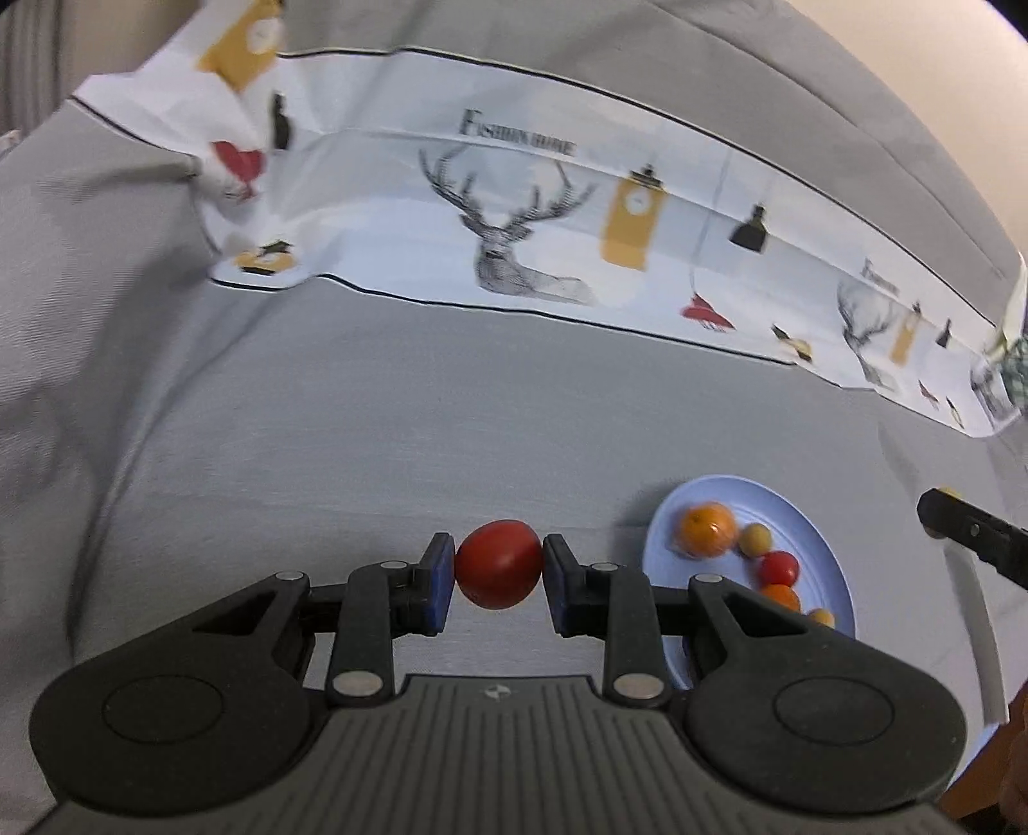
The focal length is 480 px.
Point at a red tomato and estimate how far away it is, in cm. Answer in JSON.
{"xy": [498, 566], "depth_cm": 14.4}
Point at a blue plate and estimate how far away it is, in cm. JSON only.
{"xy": [822, 587], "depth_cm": 30.3}
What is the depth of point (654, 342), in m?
0.454
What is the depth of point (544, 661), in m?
0.237
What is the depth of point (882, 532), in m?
0.380
